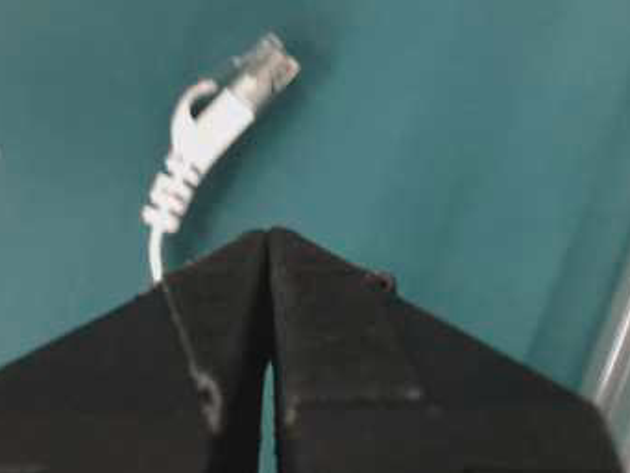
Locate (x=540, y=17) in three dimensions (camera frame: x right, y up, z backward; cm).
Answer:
(4.3, 4.2, -23.1)

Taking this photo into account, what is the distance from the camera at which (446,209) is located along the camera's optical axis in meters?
0.228

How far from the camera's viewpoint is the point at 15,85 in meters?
0.221

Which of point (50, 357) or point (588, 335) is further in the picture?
point (588, 335)

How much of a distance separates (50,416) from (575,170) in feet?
0.541

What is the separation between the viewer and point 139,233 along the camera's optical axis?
223 millimetres

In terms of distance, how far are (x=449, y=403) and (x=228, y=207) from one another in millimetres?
140

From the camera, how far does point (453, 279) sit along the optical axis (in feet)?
0.749

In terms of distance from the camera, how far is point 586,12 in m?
0.232

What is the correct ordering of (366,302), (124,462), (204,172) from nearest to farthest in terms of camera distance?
(124,462) → (366,302) → (204,172)

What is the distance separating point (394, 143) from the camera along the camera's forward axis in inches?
8.97

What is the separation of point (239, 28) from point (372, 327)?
131mm

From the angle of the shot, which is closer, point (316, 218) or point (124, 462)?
point (124, 462)

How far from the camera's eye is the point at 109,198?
0.730 feet

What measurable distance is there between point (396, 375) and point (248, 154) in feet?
0.444

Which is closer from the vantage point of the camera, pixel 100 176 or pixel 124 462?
pixel 124 462

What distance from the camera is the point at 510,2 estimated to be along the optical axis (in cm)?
23.1

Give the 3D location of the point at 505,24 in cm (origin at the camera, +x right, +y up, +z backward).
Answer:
(3.6, 4.1, -23.1)

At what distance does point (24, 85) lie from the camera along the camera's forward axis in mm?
221

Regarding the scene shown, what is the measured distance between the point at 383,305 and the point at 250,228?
0.115 m

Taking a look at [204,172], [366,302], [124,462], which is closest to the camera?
[124,462]

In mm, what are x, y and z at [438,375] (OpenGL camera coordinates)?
(10, -11, -94)
